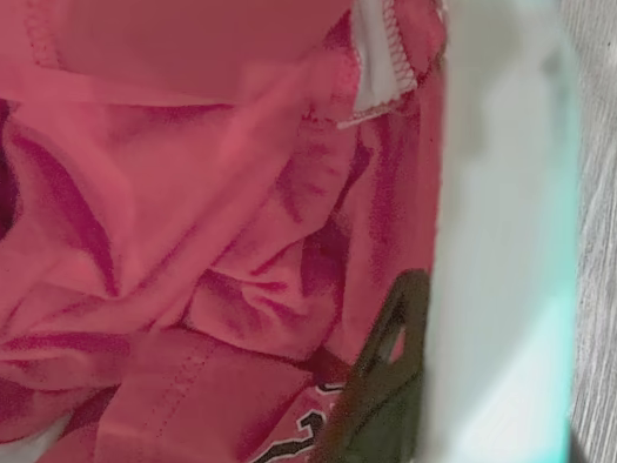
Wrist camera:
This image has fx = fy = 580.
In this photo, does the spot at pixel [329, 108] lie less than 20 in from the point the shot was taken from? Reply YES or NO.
YES
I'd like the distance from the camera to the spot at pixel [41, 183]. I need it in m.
roughly 0.193 m
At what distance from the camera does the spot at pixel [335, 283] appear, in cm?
roughly 21.5 cm
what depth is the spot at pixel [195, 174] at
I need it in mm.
roughly 178 mm
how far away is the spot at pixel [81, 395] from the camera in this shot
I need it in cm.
roughly 22.9 cm
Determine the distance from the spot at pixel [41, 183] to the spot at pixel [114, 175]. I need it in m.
roughly 0.029 m
